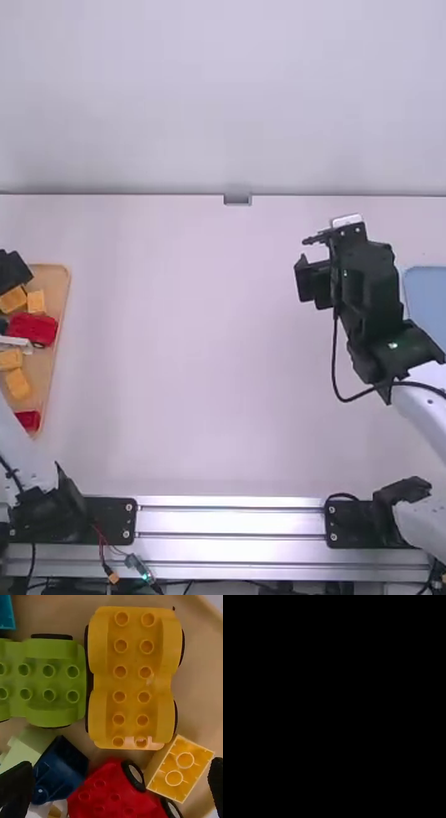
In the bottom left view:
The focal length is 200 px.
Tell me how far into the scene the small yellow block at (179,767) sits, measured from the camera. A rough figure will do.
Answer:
~14 cm
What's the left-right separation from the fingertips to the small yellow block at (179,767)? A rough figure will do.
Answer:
4 cm to the right
